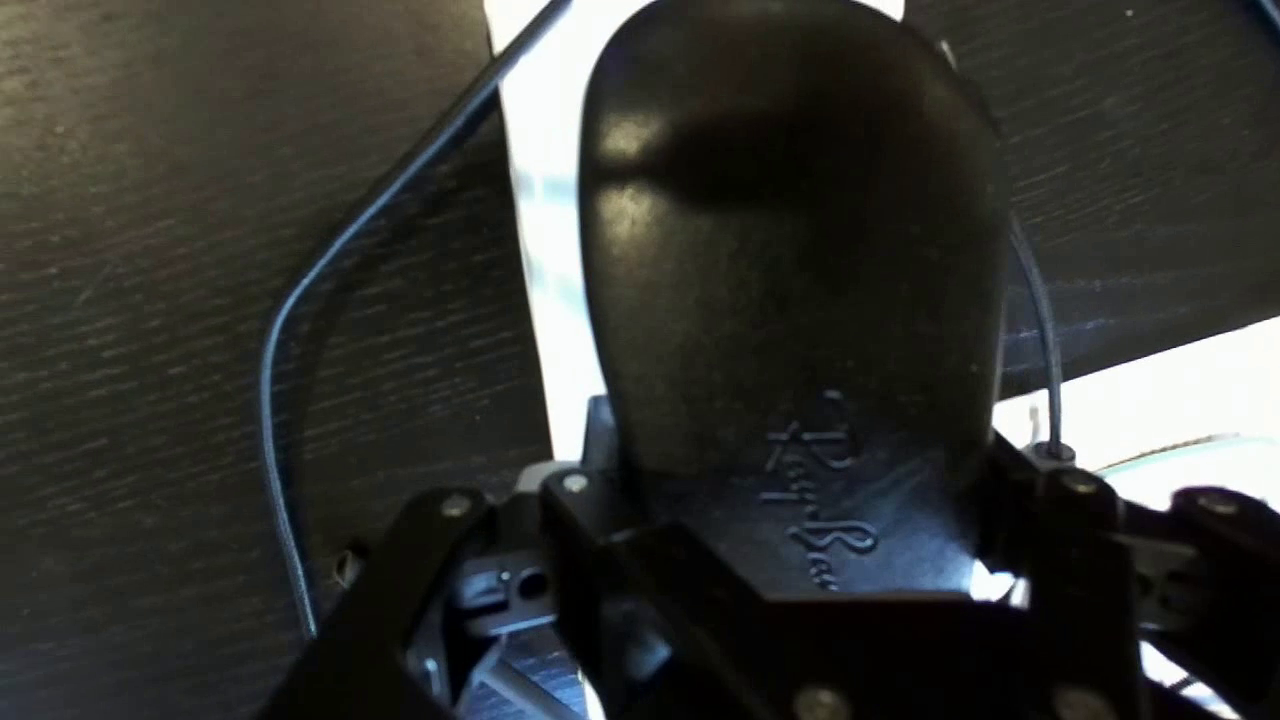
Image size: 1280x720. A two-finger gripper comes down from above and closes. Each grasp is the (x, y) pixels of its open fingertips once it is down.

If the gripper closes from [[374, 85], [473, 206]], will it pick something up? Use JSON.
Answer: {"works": true}

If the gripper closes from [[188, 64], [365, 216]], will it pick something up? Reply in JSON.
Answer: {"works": false, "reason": "slips"}

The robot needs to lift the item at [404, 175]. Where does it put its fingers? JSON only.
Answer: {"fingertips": [[374, 107], [465, 197]]}

